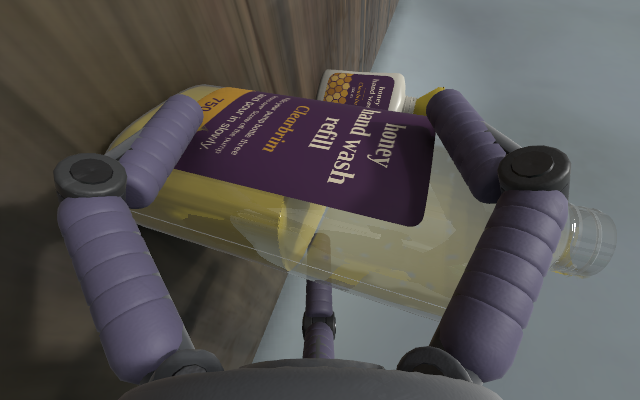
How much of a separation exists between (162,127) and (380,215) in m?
0.075

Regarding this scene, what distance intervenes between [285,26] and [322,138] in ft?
0.610

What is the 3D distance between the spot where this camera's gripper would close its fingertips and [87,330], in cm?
13.6

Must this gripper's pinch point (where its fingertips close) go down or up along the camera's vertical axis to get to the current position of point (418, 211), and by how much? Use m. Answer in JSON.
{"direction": "down", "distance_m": 0.020}

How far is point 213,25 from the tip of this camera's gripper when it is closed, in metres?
0.111

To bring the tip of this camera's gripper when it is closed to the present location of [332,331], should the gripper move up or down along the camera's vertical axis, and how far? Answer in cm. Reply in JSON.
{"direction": "down", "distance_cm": 8.1}

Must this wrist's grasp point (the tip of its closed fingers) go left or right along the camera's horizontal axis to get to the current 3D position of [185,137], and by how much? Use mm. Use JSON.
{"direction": "left", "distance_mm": 44}

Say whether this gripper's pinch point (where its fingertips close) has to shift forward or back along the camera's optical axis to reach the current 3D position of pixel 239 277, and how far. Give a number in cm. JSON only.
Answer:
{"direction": "forward", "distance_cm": 13.9}

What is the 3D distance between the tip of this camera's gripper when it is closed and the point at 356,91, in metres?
0.244

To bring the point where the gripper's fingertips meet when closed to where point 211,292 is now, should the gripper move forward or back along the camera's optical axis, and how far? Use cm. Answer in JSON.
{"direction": "forward", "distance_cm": 9.8}

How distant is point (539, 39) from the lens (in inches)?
27.78

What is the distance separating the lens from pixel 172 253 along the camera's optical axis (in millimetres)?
174

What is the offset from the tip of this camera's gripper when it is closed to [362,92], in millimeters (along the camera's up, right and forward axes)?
(115, 54, 207)

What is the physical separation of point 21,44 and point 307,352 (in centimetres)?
14.8

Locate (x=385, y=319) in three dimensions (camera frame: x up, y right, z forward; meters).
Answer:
(-0.167, 0.092, 0.384)

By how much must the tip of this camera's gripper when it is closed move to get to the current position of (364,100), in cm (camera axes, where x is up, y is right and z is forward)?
(10.4, 5.6, 20.5)

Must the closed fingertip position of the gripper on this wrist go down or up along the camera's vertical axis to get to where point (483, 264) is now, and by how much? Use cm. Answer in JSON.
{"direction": "down", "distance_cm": 3.1}

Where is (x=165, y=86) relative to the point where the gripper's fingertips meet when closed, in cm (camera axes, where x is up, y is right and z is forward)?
(4.2, -7.8, 1.3)

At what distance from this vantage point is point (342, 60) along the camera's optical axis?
429mm

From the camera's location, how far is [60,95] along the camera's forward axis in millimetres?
101
